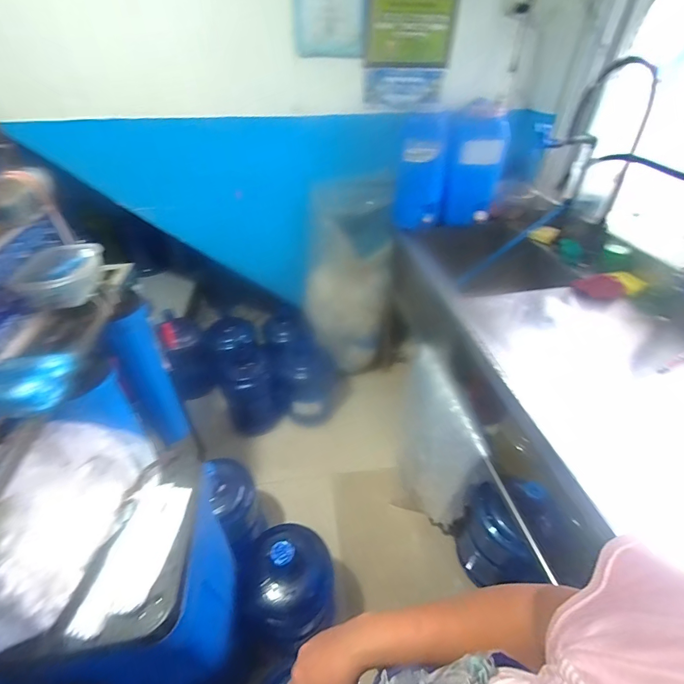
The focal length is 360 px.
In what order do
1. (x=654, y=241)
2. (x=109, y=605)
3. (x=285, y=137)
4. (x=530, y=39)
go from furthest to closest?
(x=285, y=137)
(x=530, y=39)
(x=654, y=241)
(x=109, y=605)

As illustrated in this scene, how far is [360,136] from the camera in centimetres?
144.2

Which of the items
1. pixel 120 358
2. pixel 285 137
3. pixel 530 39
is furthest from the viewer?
pixel 285 137

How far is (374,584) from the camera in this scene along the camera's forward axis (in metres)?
1.247

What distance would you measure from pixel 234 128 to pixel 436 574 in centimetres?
193.5

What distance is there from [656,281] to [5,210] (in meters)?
1.504

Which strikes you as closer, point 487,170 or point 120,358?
point 120,358

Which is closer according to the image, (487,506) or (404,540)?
(487,506)

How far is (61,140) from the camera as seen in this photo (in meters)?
1.320

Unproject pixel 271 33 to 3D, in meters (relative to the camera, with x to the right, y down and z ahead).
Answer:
(-0.273, -1.190, 1.380)

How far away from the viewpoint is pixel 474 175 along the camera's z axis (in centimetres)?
133.2

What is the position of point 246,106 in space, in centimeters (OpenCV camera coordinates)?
(-41.8, -102.0, 155.3)

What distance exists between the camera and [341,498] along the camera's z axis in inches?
59.54

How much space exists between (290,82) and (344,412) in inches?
58.57

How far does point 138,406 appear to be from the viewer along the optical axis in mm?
987

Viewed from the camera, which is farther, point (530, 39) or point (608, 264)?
point (530, 39)

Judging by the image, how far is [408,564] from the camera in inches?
50.53

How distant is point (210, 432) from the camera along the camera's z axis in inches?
73.99

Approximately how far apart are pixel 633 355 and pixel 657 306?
142mm

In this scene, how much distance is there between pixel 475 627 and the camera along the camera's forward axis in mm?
375

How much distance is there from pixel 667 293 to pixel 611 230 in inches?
10.46

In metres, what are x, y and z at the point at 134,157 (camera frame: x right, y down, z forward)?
(-0.874, -0.776, 1.499)

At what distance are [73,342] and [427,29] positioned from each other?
1517 mm
